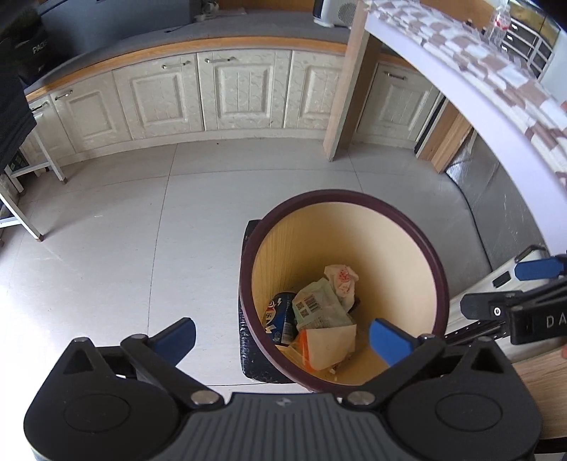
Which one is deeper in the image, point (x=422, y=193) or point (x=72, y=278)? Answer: Point (x=422, y=193), by depth.
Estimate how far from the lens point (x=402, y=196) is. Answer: That's 1038 mm.
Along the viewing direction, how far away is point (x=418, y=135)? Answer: Roughly 1116 mm.
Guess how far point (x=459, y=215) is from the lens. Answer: Depth: 1036 mm.
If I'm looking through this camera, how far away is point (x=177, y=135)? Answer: It's about 1023 mm away.
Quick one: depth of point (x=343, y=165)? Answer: I'd say 1081 mm.
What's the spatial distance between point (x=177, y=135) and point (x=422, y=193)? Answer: They're about 1136 mm apart.
